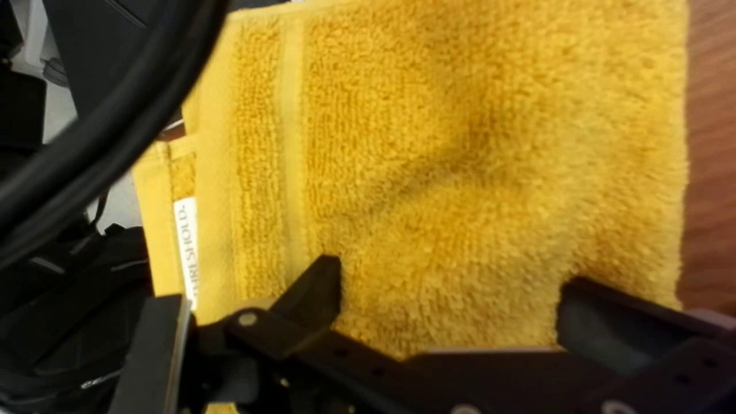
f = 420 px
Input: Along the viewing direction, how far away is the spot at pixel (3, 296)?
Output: approximately 68.8 centimeters
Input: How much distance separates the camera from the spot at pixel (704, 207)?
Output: approximately 14.2 centimeters
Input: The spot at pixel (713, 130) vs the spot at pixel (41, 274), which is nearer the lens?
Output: the spot at pixel (713, 130)
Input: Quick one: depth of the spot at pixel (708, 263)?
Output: approximately 14.3 centimeters
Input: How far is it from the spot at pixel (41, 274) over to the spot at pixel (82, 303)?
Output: approximately 10.6 centimeters
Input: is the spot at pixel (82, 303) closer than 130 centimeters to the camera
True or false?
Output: true
